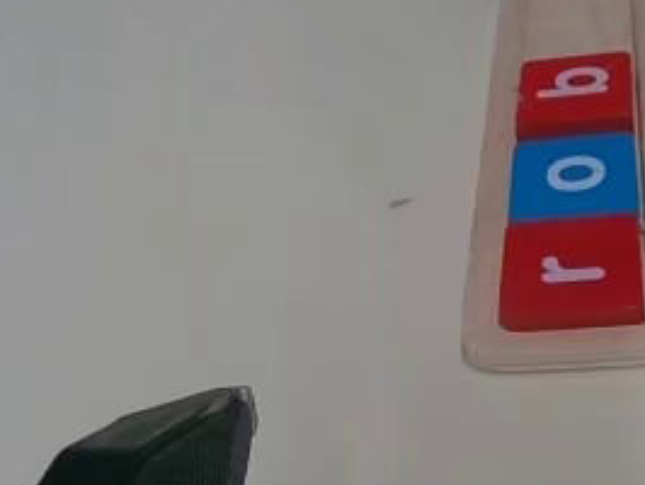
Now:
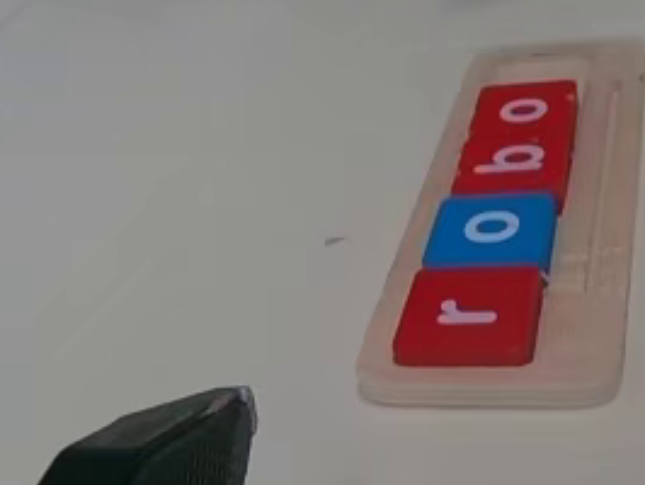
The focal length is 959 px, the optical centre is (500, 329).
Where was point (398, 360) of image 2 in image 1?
[506, 323]
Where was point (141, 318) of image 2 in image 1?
[209, 284]
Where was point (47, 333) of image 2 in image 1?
[109, 303]
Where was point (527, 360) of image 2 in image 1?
[644, 317]
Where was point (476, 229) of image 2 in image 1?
[559, 176]
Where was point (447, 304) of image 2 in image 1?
[548, 261]
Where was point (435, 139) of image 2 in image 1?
[490, 75]
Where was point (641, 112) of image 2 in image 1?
out of view
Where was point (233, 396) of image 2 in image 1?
on the gripper
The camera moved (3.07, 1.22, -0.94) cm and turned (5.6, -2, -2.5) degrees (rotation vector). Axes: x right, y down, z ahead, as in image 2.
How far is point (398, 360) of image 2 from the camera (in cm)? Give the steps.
Match in image 1: (506, 323)
Lens distortion: small
Without the rotation = (506, 323) rotated by (-5.6, 2, 2.5) degrees = (538, 418)
Parallax in x = 538 − 398 = 140 px
Pixels from centre = 538 − 500 = 38 px
Depth = (focal length × move right − pixels from centre × move ahead) ÷ parallax = (959 × 3.07 − 38 × (-0.94)) ÷ 140 = (2944.13 − (-35.72)) ÷ 140 = 2979.85 ÷ 140 = 21.3 cm
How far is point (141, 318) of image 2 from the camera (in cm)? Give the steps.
Match in image 1: (209, 284)
Lens distortion: small
Without the rotation = (209, 284) rotated by (-5.6, 2, 2.5) degrees = (245, 366)
Parallax in x = 245 − 141 = 104 px
Pixels from centre = 245 − 500 = -255 px
Depth = (focal length × move right − pixels from centre × move ahead) ÷ parallax = (959 × 3.07 − (-255) × (-0.94)) ÷ 104 = (2944.13 − 239.7) ÷ 104 = 2704.43 ÷ 104 = 26.0 cm
